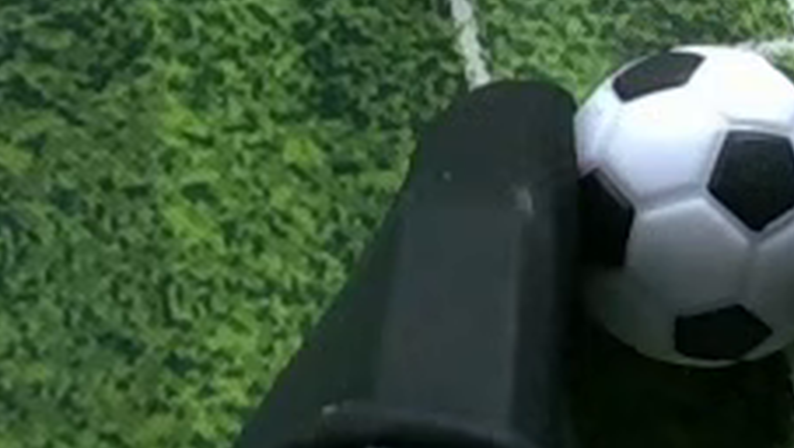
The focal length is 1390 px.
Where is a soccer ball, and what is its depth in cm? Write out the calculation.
Pixel: (708, 204)
Edge pixels: (711, 47), (711, 365)
Size in the image = 365 − 47 = 318 px
Real size ≈ 2.1 cm
Depth = focal length × real size / size in the image = 1390 × 2.1 / 318 = 9.2 cm
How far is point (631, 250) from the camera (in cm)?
8.6
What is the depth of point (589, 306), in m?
0.092
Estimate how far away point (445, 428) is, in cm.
6.0
